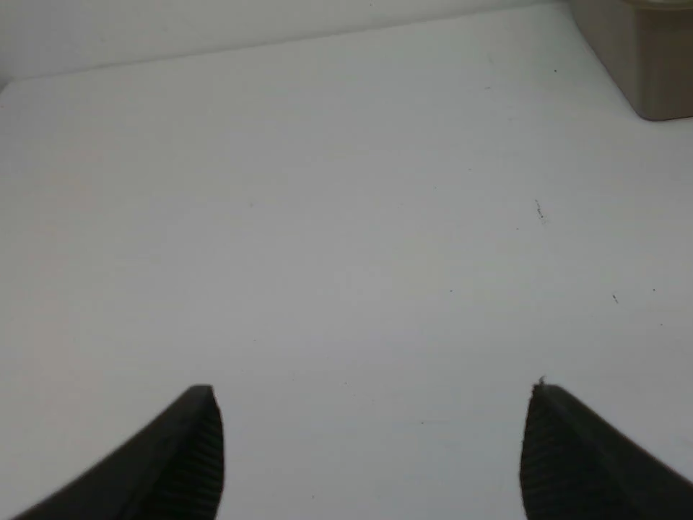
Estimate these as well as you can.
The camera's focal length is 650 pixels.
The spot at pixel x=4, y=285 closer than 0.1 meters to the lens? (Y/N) N.
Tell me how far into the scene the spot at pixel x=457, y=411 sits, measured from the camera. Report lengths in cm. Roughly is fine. The spot at pixel x=457, y=411 sits about 26 centimeters away.
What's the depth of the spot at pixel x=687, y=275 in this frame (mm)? The spot at pixel x=687, y=275 sits about 301 millimeters away.
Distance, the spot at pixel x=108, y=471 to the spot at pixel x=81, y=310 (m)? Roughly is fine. That's roughly 0.27 meters.
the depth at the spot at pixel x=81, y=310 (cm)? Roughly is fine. Estimated at 34 centimeters.
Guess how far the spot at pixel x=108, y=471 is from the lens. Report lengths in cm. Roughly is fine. Roughly 9 centimeters.
